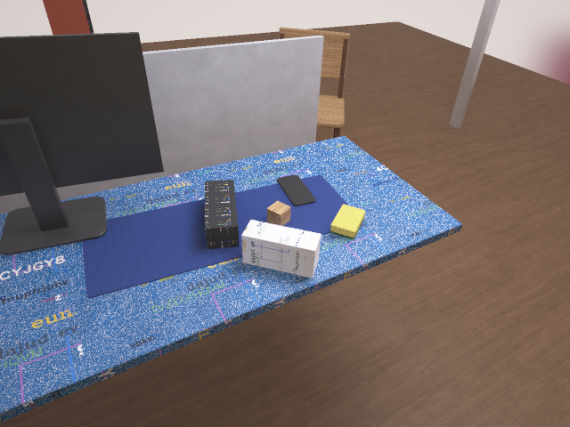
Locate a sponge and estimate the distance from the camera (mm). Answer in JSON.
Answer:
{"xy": [347, 221], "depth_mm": 1026}

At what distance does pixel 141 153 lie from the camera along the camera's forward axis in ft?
3.261

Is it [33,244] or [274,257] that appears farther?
[33,244]

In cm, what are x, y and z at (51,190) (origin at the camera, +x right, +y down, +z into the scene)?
(-51.7, -5.0, 94.7)

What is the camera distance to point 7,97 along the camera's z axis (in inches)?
32.87

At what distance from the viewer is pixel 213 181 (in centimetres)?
108.6

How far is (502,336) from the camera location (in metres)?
1.741

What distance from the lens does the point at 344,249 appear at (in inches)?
38.97

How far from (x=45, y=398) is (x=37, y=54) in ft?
2.033

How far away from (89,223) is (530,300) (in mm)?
1917

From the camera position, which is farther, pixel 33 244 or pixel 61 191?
pixel 61 191

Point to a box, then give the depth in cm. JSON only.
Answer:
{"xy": [221, 214], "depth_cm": 97.7}

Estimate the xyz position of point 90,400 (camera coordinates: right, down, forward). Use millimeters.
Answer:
(-690, 669, 1509)

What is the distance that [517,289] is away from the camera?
1961mm

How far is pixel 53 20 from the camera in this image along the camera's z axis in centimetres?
215.6

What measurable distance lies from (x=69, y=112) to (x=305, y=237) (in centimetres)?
56.2

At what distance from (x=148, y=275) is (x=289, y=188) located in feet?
1.494

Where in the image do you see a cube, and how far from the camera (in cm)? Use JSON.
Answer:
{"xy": [279, 213], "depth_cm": 102.0}

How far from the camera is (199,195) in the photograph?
115.3 cm

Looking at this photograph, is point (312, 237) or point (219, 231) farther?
point (219, 231)
